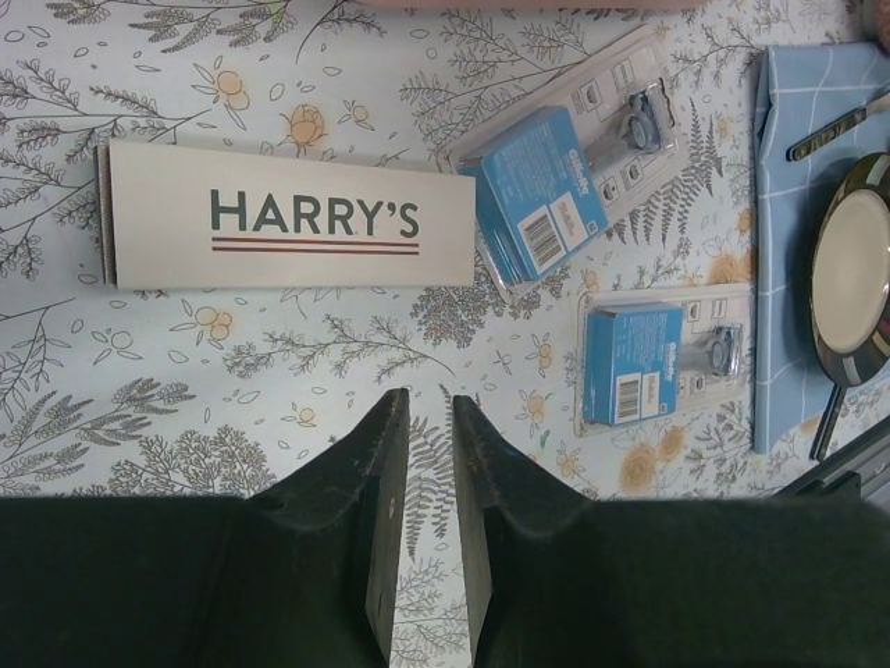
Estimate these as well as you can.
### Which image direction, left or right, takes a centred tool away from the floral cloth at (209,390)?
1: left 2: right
2: right

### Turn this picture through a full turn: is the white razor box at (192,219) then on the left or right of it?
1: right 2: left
2: left

